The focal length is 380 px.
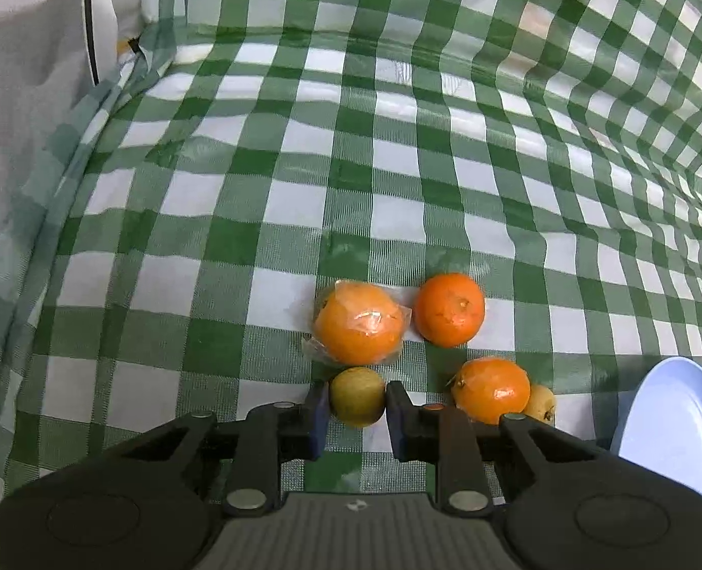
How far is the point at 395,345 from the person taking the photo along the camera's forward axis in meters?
0.17

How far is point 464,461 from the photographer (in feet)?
0.23

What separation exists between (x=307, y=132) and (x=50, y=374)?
0.22 meters

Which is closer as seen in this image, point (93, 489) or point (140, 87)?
point (93, 489)

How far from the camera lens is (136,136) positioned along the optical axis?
222 mm

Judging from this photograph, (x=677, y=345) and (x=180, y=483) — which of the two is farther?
(x=677, y=345)

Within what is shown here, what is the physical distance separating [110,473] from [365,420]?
0.10 metres

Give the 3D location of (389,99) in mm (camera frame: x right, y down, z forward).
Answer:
(31, -152, 280)

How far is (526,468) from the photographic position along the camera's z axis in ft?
0.21

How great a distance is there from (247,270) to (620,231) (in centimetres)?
31.1

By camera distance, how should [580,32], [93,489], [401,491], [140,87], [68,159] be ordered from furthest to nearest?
[580,32] > [140,87] > [68,159] > [401,491] > [93,489]

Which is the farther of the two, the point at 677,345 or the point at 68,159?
the point at 677,345

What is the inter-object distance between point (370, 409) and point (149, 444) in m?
0.09

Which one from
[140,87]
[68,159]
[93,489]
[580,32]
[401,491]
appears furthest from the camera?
[580,32]

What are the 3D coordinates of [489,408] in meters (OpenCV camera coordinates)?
(0.068, 0.060, 0.170)

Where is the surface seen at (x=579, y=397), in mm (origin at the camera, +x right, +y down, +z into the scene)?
(149, 73, 204)

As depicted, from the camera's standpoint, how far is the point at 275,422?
94mm

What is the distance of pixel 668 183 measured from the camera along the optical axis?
1.109 feet

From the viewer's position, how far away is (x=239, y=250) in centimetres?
19.5

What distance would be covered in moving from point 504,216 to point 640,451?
0.657 ft

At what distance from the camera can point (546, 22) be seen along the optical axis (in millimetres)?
266

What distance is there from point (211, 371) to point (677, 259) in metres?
0.43

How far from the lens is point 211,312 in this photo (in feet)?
0.58
